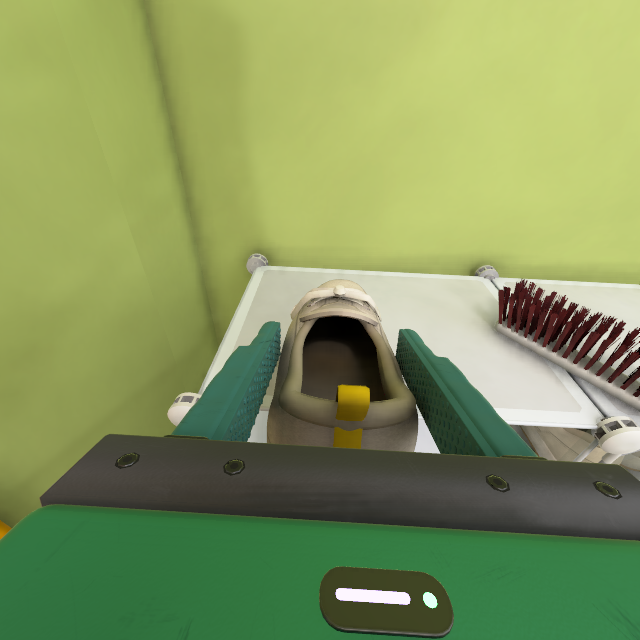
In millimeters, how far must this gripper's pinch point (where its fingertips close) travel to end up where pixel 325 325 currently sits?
110

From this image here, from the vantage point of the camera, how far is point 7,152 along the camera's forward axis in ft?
0.92

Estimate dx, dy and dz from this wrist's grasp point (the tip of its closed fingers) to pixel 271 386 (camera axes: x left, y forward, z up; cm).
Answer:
(6.6, 12.6, -5.8)

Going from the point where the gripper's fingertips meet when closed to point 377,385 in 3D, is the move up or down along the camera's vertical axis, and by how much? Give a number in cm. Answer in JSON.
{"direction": "down", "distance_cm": 3.8}

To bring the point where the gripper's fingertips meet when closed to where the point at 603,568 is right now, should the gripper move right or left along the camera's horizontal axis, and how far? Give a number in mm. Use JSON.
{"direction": "right", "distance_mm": 34}

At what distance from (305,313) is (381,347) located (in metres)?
0.06

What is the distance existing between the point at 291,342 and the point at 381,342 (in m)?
0.06

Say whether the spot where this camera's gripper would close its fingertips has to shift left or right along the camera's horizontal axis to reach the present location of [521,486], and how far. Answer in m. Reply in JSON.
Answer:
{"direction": "right", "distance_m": 0.032}

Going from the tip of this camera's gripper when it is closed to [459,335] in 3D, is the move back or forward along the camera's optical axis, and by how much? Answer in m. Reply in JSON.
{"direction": "forward", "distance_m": 0.210}

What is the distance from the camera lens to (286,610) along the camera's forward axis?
0.139 feet

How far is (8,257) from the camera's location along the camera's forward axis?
29.4cm

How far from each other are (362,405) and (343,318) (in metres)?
0.21

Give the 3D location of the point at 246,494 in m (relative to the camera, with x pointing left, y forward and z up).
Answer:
(0.015, 0.061, -0.035)

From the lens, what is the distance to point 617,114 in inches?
17.11

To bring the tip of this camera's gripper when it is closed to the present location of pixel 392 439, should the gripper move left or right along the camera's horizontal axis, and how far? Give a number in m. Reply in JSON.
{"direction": "right", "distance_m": 0.020}

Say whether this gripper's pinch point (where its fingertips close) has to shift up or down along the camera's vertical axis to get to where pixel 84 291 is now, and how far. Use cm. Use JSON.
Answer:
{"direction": "up", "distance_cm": 5.0}

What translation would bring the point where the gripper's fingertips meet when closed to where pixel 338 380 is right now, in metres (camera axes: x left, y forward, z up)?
(-0.002, 0.038, -0.034)

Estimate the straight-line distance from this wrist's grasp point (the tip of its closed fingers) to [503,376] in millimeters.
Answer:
259

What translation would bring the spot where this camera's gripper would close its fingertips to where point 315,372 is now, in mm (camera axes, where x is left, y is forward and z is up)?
(16, 46, -29)

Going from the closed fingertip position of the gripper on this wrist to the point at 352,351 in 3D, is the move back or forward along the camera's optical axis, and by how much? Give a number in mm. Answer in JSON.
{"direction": "forward", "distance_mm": 74}
